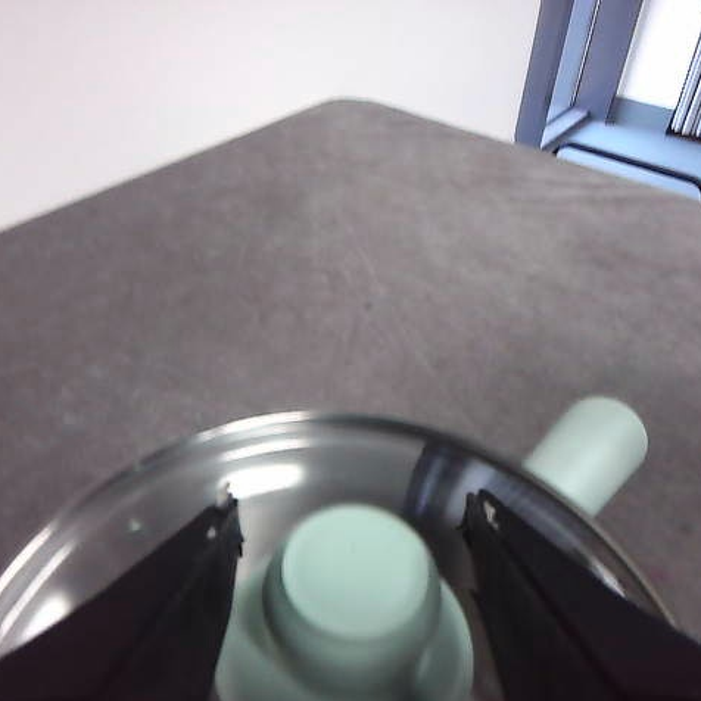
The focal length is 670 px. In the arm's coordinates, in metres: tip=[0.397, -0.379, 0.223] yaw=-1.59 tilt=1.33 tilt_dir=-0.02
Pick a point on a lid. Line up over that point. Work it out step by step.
Lid: pixel (287, 464)
Spot straight below the gripper: (361, 521)
Gap right in the picture: about -0.020 m
Gap up in the picture: about 0.058 m
Picture right, in the arm's axes = (cos(yaw), sin(yaw)) = (cos(-1.59), sin(-1.59)) = (-0.019, -1.000)
Picture up, in the arm's axes = (-sin(yaw), cos(yaw)) = (1.000, -0.019)
Move = gap right * picture right + gap up * picture up = -0.020 * (-0.019, -1.000) + 0.058 * (1.000, -0.019) = (0.058, 0.019) m
New position = tip + move = (0.397, -0.379) + (0.058, 0.019) = (0.455, -0.360) m
Distance to move = sqrt(0.058^2 + 0.019^2) = 0.061 m
Lined up to begin with (within 0.02 m)? 0.061 >= 0.02, so no
